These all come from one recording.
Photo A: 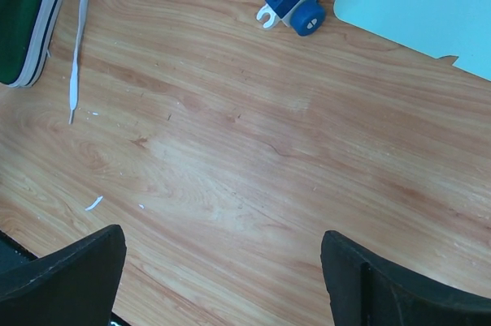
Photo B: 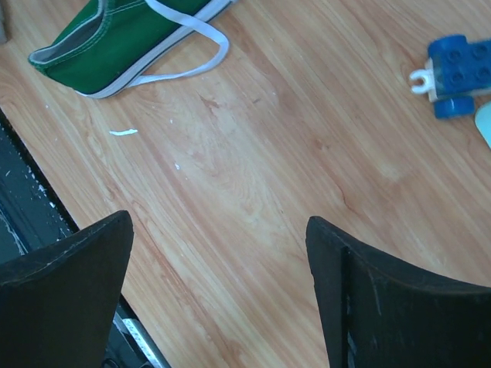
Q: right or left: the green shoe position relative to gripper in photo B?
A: left
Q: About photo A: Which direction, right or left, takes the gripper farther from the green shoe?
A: right
